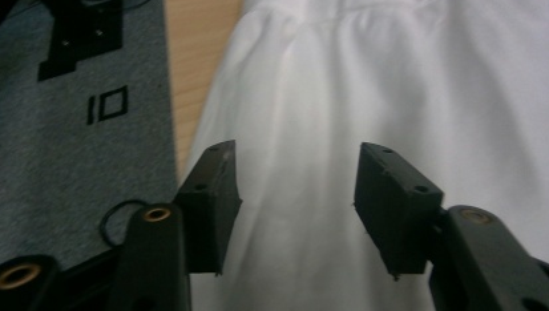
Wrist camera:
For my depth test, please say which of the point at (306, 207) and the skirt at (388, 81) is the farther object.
The skirt at (388, 81)

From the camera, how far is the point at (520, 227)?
0.114 m

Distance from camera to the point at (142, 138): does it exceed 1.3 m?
No

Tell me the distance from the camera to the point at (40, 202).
0.895 m

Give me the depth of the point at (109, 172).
0.903 m

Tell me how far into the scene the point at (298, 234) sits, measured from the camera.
0.125 m

